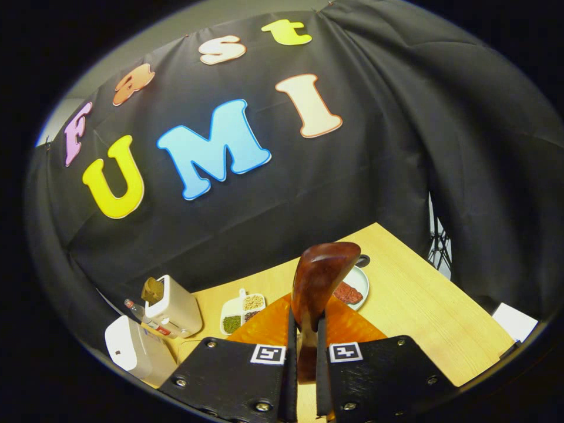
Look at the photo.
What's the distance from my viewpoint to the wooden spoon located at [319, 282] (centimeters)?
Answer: Depth: 8.1 cm.
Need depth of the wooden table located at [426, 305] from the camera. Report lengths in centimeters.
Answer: The wooden table located at [426, 305] sits about 26.4 cm away.
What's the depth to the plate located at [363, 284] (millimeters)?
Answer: 394 mm from the camera.
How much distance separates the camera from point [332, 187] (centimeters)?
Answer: Around 68.2 cm.
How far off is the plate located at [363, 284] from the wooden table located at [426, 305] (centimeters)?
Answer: approx 17.1 cm
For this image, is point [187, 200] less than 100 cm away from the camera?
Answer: yes
